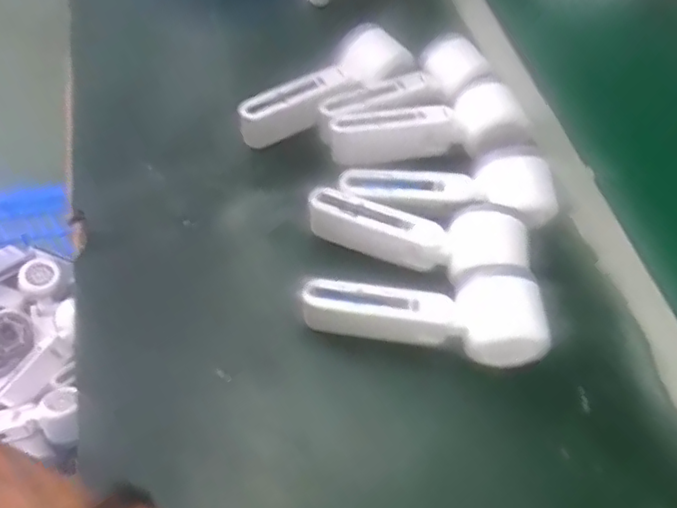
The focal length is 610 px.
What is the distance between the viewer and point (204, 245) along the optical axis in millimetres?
460

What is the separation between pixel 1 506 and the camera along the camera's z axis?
286 mm

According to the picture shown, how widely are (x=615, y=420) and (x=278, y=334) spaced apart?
238 mm

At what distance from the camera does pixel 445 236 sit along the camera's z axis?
0.45 meters

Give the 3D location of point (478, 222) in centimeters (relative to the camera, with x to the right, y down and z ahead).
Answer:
(10.1, -2.3, 43.9)

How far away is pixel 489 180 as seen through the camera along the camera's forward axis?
0.47 meters

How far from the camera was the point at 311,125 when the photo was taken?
524 mm

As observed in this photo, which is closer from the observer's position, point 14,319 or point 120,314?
point 120,314

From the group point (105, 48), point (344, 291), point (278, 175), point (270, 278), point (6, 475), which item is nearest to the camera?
point (6, 475)

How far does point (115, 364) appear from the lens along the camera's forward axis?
43.1 centimetres

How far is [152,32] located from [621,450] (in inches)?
21.54

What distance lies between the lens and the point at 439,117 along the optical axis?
0.50 metres

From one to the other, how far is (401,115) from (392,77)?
0.04 m

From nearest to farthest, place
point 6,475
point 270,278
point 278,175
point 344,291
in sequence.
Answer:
point 6,475 → point 344,291 → point 270,278 → point 278,175

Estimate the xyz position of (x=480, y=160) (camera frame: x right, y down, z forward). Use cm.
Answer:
(11.3, -7.4, 48.3)

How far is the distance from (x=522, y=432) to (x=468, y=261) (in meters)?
0.12

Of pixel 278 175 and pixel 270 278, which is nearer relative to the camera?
pixel 270 278

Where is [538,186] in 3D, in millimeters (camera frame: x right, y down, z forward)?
(154, -52, 470)

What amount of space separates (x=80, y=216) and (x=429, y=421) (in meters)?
0.30

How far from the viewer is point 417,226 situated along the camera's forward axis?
17.61 inches

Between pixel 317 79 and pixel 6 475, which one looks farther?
pixel 317 79

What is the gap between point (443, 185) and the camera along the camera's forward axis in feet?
1.51

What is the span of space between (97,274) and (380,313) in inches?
7.91
